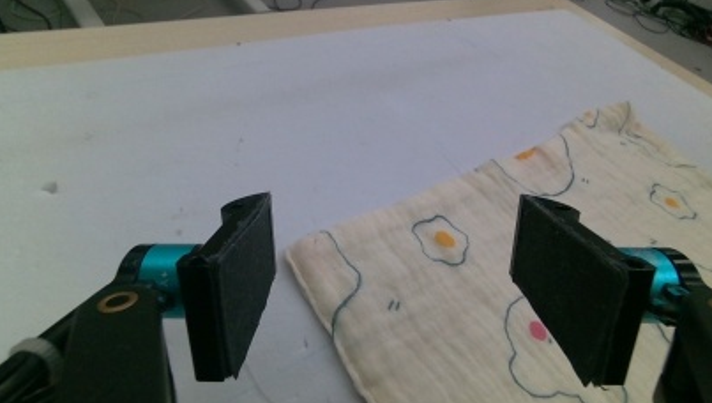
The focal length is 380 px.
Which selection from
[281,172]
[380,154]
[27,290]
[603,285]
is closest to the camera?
[603,285]

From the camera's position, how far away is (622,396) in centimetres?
15.3

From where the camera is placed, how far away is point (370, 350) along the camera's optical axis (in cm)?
14.5

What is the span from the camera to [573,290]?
0.257ft

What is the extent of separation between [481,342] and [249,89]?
0.19 metres

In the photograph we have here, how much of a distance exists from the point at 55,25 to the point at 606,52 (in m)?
1.59

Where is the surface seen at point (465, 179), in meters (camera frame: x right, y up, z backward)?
(0.062, 0.013, -0.217)

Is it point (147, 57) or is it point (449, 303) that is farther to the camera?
point (147, 57)

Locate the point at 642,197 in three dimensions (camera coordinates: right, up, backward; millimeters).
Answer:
(181, 3, -240)

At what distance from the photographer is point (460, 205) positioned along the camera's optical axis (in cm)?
20.3

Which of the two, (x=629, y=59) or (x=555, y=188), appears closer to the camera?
(x=555, y=188)

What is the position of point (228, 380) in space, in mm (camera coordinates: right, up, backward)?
(-43, -61, -129)

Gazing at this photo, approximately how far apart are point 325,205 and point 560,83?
247 mm

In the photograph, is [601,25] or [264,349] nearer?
[264,349]

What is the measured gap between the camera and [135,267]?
0.07 metres

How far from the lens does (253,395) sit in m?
0.13

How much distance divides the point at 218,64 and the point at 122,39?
63mm

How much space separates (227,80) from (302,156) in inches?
2.99

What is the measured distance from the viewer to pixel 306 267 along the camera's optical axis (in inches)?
6.38

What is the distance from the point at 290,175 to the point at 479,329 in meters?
0.11

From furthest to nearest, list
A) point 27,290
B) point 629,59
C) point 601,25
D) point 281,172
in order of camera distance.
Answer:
point 601,25 → point 629,59 → point 281,172 → point 27,290

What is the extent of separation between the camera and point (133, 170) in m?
0.18

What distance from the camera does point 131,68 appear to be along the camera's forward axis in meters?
0.22
